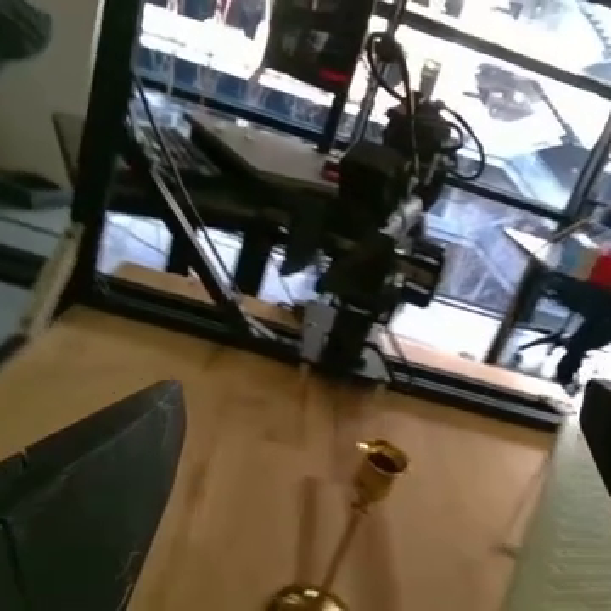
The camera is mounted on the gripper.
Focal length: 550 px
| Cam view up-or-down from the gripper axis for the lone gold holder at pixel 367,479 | Down |
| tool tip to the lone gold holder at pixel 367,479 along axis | 0.180 m |
